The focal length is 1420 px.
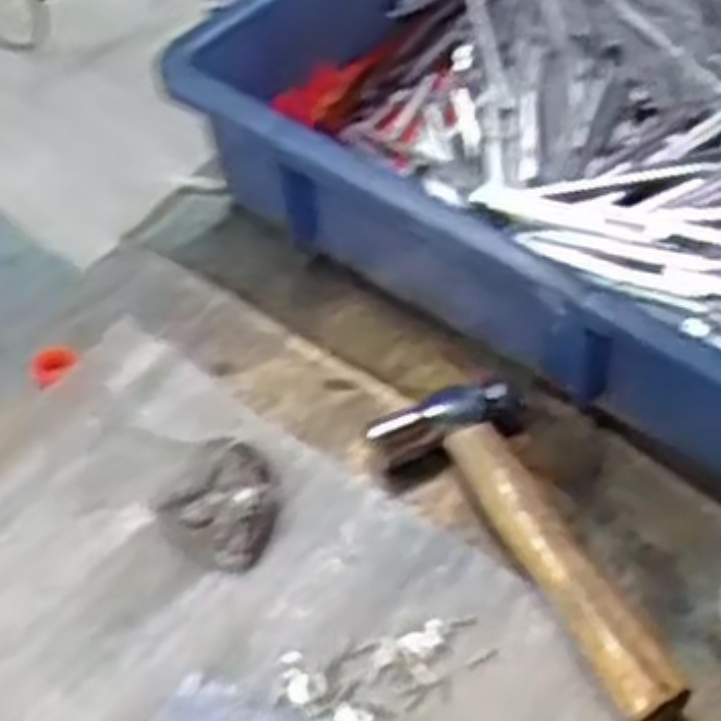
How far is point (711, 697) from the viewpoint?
0.473 meters

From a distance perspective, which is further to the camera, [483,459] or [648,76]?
[648,76]

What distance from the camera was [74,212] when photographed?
2.099 feet

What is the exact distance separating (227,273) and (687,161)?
0.201 m

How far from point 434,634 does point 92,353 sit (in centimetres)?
18.0

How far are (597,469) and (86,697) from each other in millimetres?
200

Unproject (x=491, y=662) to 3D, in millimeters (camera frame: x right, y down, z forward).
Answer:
(46, 105, 489)

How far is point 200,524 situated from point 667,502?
172mm

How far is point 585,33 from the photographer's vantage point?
66.3cm

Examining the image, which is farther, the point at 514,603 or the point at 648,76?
the point at 648,76

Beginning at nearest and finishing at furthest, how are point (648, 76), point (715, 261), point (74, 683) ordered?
point (74, 683) → point (715, 261) → point (648, 76)

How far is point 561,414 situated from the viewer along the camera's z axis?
1.837 feet

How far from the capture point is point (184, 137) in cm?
64.3

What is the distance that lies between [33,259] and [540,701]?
0.294 m

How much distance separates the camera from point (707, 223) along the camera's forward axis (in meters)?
0.569

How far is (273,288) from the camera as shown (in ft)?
1.992

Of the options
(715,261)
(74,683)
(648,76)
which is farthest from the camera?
(648,76)

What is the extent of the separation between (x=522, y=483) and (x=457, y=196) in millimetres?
152

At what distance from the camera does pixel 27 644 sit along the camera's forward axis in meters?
0.497

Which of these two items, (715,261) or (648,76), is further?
(648,76)

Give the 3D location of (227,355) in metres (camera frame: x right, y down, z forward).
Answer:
(-0.052, -0.002, 0.584)

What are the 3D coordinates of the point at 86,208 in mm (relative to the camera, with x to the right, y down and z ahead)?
(-117, -65, 640)

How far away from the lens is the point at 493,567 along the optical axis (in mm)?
509
